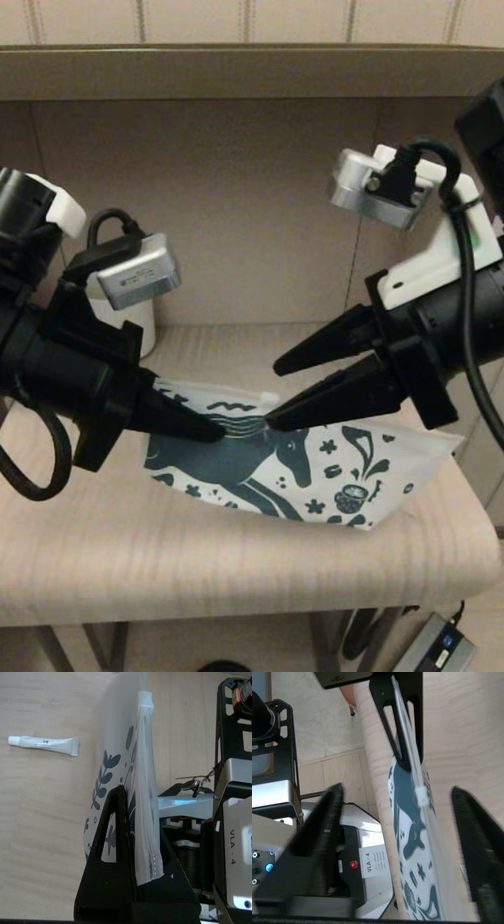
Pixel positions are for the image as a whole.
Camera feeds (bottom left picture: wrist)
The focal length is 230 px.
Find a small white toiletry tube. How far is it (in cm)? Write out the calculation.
Location: (44, 743)
Edges: (7, 740), (78, 747)
Apparent size = √((78 - 7)² + (747 - 740)²) = 71 px
True size ≈ 7.6 cm
Distance = focal length × true size / apparent size = 230 × 7.6 / 71 = 24.6 cm
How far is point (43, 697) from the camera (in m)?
0.28
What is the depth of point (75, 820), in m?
0.23
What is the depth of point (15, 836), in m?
0.22
